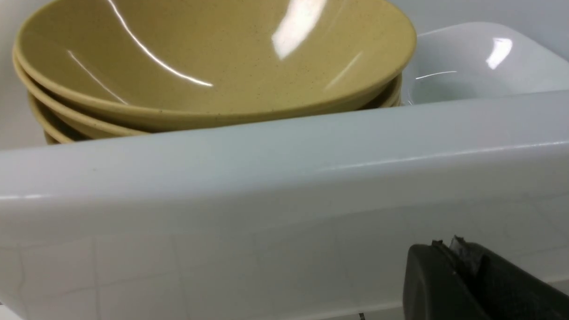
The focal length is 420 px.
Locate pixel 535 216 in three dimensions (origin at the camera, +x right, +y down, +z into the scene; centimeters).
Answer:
(9.3, 2.1, 15.7)

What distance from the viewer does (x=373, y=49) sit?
0.942 feet

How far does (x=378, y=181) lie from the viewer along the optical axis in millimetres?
130

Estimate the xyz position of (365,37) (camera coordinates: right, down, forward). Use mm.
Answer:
(57, -86, 300)

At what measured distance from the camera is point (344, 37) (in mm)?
316

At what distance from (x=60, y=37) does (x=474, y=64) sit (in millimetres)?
303

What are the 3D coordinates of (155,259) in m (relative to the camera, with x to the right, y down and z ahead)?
(-0.044, 0.034, 0.144)

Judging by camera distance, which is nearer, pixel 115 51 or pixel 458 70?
pixel 115 51

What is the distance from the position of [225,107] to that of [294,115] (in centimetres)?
15.9

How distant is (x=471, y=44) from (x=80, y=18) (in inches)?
11.63

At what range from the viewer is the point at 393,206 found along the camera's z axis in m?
0.141

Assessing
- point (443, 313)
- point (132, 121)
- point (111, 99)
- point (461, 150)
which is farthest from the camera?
point (111, 99)

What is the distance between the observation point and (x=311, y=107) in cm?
17.2

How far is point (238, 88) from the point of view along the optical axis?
335 mm

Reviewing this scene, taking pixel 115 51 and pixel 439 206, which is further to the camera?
pixel 115 51

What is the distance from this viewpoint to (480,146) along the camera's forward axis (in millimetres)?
133

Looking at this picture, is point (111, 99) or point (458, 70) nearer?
point (111, 99)

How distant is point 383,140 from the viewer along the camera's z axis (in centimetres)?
13.5

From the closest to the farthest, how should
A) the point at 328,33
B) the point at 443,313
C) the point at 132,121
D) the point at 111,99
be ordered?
1. the point at 443,313
2. the point at 132,121
3. the point at 111,99
4. the point at 328,33

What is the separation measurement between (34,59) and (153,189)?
14.1 centimetres

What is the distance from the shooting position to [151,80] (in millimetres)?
306

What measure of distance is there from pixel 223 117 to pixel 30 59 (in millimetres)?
114

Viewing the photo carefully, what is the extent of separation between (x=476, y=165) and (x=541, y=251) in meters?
0.076
